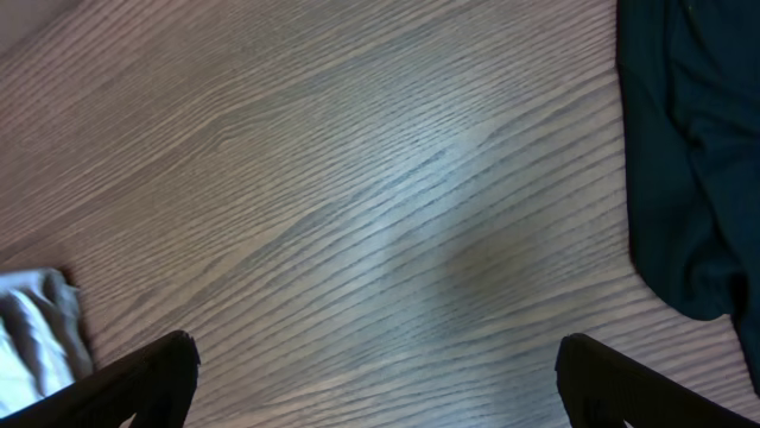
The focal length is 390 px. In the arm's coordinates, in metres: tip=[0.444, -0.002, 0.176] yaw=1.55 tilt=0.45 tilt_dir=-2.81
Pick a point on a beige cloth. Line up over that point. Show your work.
Beige cloth: pixel (45, 360)
Where the gripper would land: (420, 260)
Gap right in the image ≈ -0.318 m
Gap up in the image ≈ -0.096 m
Image right, in the arm's axes = (cos(yaw), sin(yaw)) = (cos(1.55), sin(1.55)) = (0.021, 1.000)
Image up, in the arm's axes = (-sin(yaw), cos(yaw)) = (-1.000, 0.021)
Move = gap right × image right + gap up × image up = -0.318 × (0.021, 1.000) + (-0.096) × (-1.000, 0.021) = (0.089, -0.320) m
Target = tip + move = (0.444, -0.002) + (0.089, -0.320) = (0.533, -0.322) m
Distance to move = √(0.089² + (-0.320)²) = 0.332 m
Lined up before the move (within 0.02 m)? 0.332 ≥ 0.02, so no
